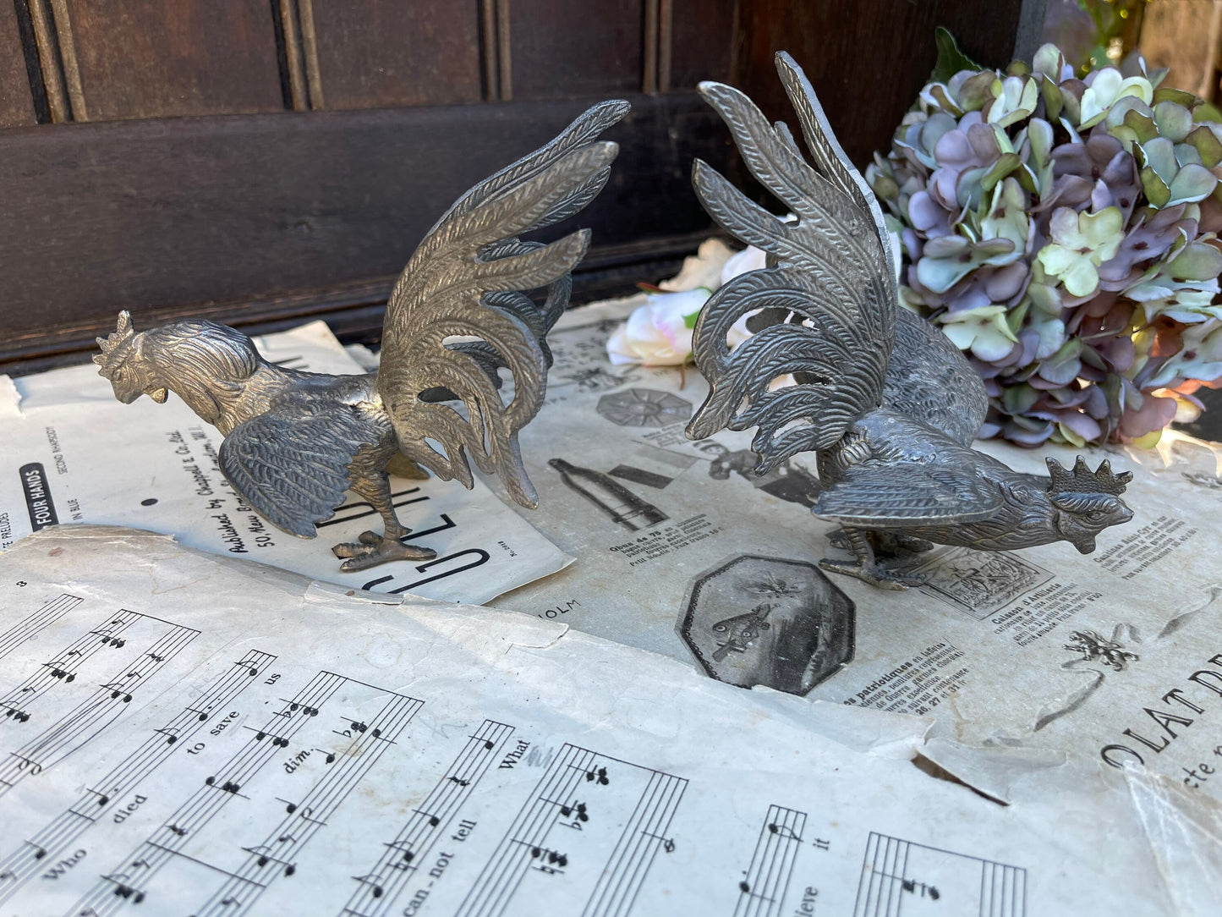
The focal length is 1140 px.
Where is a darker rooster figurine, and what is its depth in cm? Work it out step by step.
Location: (859, 365)
Endpoints: (702, 87), (983, 549)
Size in the image = √((983 - 702)² + (549 - 87)²) = 541 px
True size ≈ 16.5 cm
Distance from the camera = focal length · true size / size in the image = 1140 · 16.5 / 541 = 34.8 cm
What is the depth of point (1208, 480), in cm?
44.6
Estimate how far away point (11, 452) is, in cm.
44.7
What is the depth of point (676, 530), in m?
0.411
